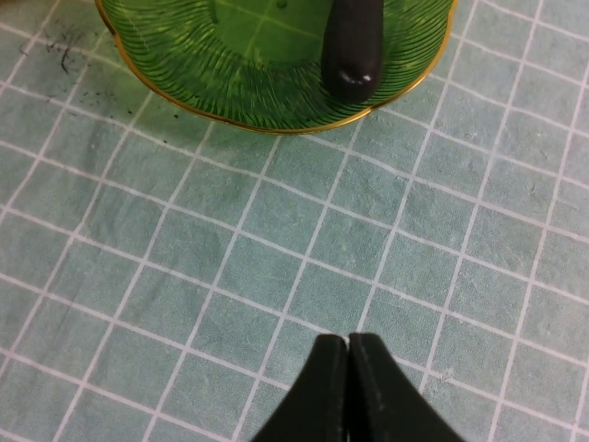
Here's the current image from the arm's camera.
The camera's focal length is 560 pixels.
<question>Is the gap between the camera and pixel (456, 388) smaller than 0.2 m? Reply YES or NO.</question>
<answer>NO</answer>
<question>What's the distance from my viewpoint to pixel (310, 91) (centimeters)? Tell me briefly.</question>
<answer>The distance from the camera to pixel (310, 91) is 39.7 cm.</answer>
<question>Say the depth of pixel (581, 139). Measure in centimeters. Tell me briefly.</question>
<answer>In this image, the depth of pixel (581, 139) is roughly 39.2 cm.</answer>
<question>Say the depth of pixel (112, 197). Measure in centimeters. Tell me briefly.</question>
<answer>Pixel (112, 197) appears at a camera distance of 37.3 cm.</answer>
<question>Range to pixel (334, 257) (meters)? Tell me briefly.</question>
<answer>Pixel (334, 257) is at a depth of 0.363 m.</answer>
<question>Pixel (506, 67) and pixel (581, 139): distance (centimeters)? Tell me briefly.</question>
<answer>From pixel (506, 67) to pixel (581, 139) it is 7.6 cm.</answer>
